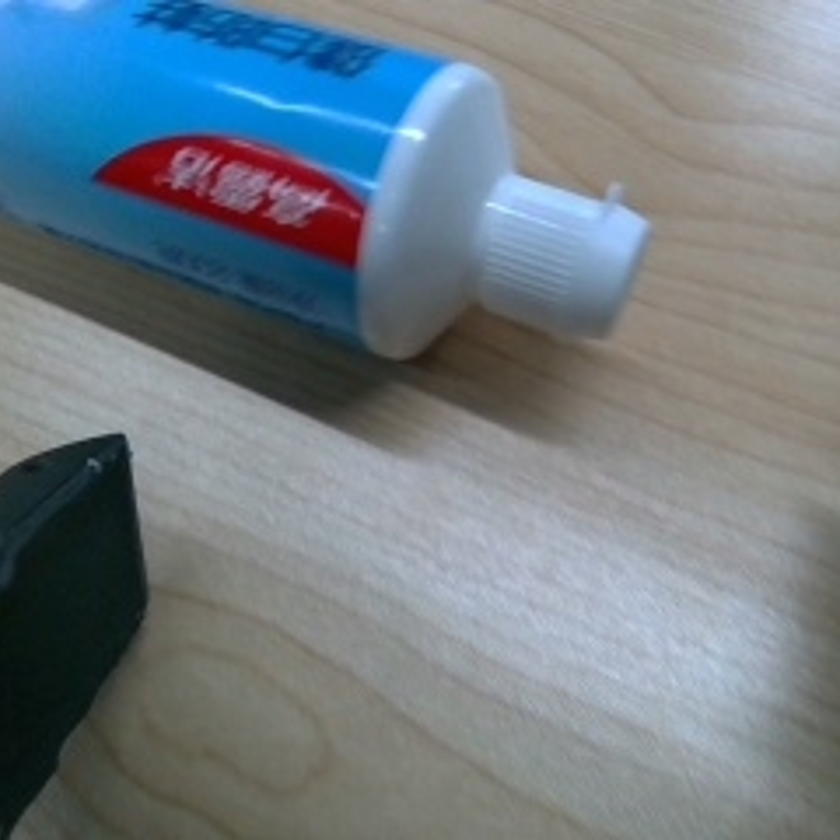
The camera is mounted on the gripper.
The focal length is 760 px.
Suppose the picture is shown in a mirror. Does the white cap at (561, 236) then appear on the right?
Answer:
no
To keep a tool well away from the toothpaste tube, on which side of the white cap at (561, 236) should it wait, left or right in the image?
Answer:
right
